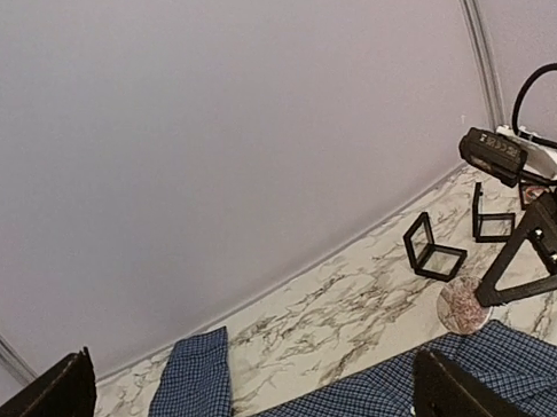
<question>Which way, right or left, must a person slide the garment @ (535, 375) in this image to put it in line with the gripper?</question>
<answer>left</answer>
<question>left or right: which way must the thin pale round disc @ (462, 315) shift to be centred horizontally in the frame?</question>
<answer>left</answer>
